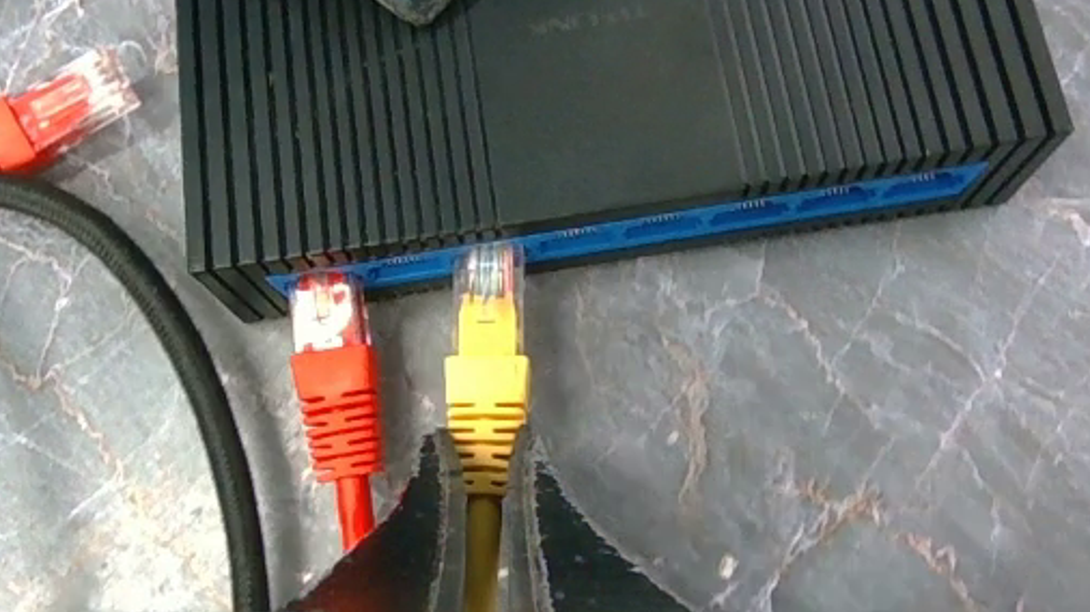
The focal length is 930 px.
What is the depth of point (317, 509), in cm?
16.4
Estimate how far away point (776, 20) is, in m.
0.149
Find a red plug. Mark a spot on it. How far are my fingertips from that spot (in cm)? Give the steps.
Where the fingertips would meet: at (494, 453), depth ≈ 14.9 cm
Red plug: at (332, 363), depth ≈ 15.2 cm
Forward = object depth - fingertip depth = 15.2 - 14.9 = 0.3 cm
Right of the fingertips ≈ -2.6 cm
Down from the fingertips ≈ -1.4 cm
Straight-line distance = sqrt(forward^2 + right^2 + down^2) = sqrt(0.3^2 + (-2.6)^2 + (-1.4)^2) = 3.0 cm
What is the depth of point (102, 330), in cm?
17.7
